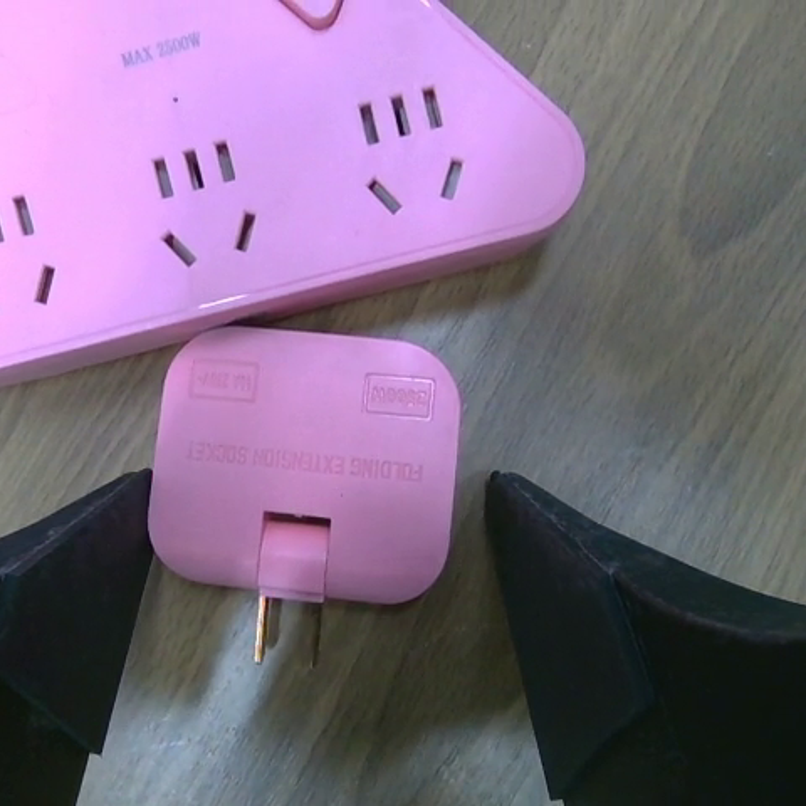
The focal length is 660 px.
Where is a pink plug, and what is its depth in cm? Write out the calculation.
Position in the image: (303, 462)
Edges: (151, 482), (451, 512)
Size in the image = √((451 − 151)² + (512 − 482)²) = 301 px
Real size ≈ 6.4 cm
Distance = focal length × real size ÷ size in the image = 660 × 6.4 ÷ 301 = 14.0 cm
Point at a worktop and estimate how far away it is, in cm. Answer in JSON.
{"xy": [712, 336], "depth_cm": 15.3}
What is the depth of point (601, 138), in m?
0.159
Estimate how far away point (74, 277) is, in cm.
13.0
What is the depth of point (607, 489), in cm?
15.1
